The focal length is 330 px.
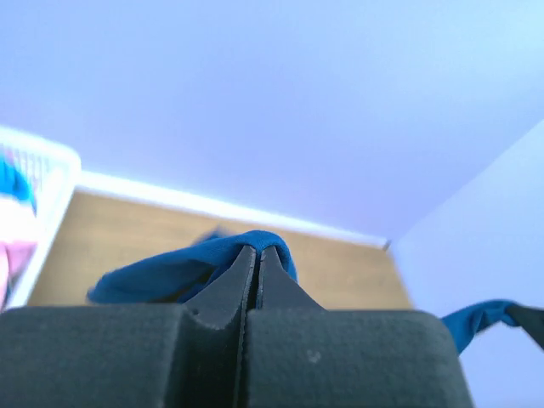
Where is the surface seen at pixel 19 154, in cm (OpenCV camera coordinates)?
(-40.8, -8.6, 52.8)

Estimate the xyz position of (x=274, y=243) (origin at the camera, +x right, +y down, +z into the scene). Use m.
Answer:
(0.000, 0.015, 0.145)

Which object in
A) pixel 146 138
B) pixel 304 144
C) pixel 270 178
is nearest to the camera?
pixel 146 138

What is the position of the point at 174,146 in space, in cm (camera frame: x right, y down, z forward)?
(-19.5, -12.0, 65.0)

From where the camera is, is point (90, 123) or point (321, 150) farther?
point (321, 150)

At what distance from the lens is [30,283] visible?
39.2cm

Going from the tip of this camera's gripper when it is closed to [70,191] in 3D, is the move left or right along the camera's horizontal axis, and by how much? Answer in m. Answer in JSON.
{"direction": "left", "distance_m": 0.302}

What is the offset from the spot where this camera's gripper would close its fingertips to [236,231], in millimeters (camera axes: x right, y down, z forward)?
(-78, 34, 604)

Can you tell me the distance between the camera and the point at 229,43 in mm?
515

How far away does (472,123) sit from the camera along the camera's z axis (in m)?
0.716

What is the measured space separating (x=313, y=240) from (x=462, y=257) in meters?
0.387

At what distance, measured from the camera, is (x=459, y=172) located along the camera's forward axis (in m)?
0.836

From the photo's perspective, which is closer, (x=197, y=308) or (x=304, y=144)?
(x=197, y=308)

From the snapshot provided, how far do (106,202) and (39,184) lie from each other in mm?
131

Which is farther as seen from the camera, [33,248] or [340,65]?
[340,65]

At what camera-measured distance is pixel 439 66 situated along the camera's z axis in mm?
598

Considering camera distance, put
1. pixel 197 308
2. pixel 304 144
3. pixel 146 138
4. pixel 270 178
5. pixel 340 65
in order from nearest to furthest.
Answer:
pixel 197 308, pixel 340 65, pixel 146 138, pixel 304 144, pixel 270 178

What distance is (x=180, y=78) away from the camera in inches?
21.55

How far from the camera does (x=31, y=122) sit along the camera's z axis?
567 millimetres

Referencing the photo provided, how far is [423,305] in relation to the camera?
907mm

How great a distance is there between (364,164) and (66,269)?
24.47 inches

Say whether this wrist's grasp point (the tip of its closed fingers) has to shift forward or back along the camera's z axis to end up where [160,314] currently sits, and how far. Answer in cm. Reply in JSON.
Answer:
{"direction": "back", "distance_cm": 11.5}

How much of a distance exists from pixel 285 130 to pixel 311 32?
0.189 metres

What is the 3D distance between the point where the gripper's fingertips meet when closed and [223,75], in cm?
47.8

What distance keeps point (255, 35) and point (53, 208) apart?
0.397 metres

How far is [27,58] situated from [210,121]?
286 millimetres

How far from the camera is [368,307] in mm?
797
